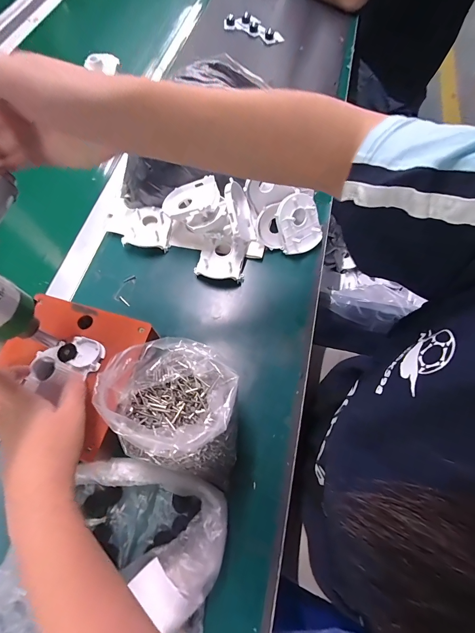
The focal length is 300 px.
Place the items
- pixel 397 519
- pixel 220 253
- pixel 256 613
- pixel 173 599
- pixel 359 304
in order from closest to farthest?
1. pixel 397 519
2. pixel 173 599
3. pixel 256 613
4. pixel 220 253
5. pixel 359 304

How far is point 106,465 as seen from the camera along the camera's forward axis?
0.320m

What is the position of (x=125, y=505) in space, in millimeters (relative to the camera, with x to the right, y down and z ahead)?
(-125, 210, 334)

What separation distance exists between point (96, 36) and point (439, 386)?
186.1 centimetres

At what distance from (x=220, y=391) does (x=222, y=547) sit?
0.504ft

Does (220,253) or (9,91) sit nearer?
(9,91)

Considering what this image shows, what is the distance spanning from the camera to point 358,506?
8.74 inches

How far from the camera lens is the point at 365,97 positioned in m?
1.011

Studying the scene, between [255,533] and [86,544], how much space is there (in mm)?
175

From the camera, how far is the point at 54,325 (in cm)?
34.7

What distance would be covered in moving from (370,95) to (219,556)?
50.73 inches

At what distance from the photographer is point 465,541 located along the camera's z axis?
6.82 inches

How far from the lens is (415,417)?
21.1 centimetres

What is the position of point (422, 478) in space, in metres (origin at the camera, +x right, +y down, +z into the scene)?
(0.125, 0.110, 0.203)

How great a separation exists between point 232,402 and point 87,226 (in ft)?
1.342

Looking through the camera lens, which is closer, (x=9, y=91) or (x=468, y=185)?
(x=9, y=91)

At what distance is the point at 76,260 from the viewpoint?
47.2 centimetres

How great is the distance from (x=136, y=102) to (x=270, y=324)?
12.01 inches

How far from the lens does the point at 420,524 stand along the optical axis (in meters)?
0.194

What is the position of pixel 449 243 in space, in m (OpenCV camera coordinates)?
(0.161, -0.056, 0.229)

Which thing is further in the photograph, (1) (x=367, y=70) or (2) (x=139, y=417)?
(1) (x=367, y=70)

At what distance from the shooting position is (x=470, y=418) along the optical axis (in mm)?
188

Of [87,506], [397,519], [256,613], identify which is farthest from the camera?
[87,506]
